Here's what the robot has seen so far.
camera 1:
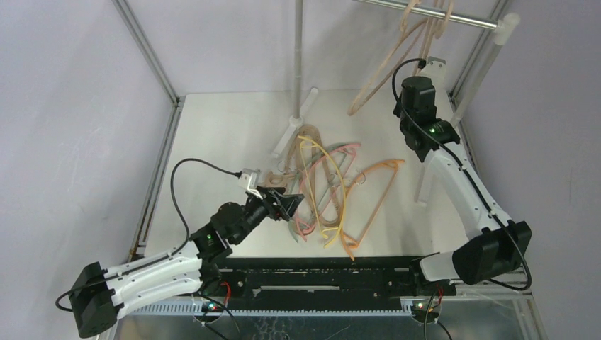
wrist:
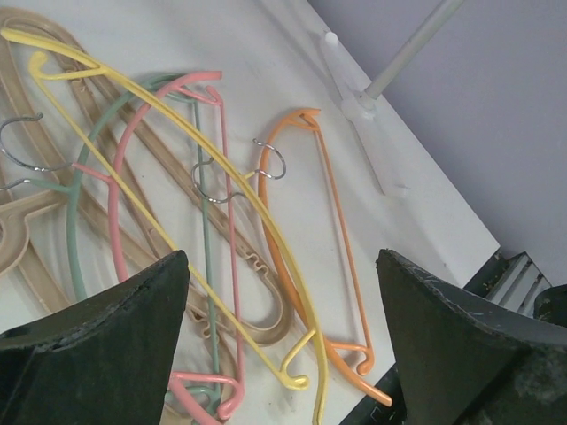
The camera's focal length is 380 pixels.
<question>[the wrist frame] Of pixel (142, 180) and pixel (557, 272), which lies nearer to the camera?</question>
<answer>Pixel (142, 180).</answer>
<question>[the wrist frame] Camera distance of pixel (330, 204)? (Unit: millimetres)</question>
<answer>494 mm.</answer>
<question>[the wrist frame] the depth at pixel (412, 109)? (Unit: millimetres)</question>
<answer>779 mm.</answer>
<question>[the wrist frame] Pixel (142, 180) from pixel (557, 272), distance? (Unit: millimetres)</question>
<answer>720 mm.</answer>
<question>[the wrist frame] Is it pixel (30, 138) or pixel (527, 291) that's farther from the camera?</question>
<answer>Pixel (527, 291).</answer>
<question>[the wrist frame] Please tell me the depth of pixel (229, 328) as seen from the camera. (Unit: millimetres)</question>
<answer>326 mm.</answer>
